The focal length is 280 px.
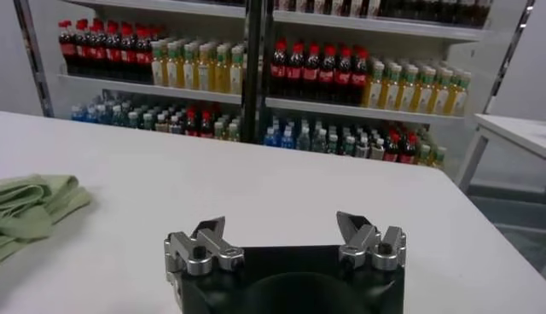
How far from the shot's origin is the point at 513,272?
0.34m

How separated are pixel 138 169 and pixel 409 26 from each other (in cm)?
114.8

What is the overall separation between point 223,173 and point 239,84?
88.9cm

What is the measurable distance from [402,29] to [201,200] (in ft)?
3.68

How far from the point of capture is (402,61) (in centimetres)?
127.7

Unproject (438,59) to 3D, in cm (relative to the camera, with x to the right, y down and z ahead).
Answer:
(86.1, -53.7, 149.2)

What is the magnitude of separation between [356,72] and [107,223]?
114.6 cm

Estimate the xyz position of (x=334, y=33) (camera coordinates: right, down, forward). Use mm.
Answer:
(294, -634, 1412)

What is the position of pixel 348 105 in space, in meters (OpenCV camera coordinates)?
(0.325, -0.247, 1.270)

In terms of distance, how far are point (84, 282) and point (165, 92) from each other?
116.9 centimetres

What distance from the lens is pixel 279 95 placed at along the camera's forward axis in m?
1.30

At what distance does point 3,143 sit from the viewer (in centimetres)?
50.8

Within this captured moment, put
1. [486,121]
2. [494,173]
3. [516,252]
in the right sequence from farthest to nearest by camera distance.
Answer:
[494,173] > [486,121] > [516,252]

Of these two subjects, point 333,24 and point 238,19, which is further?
point 238,19

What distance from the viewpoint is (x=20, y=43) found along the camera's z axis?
198.2 cm

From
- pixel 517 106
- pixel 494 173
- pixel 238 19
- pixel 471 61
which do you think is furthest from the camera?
pixel 494 173

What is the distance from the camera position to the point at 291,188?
46.4cm

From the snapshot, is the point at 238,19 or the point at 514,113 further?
the point at 514,113

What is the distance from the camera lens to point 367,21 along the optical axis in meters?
1.14

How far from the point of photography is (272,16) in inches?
45.18

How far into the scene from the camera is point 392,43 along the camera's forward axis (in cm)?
146.1

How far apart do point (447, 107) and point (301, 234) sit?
3.903 ft

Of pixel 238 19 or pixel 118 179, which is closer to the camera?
pixel 118 179
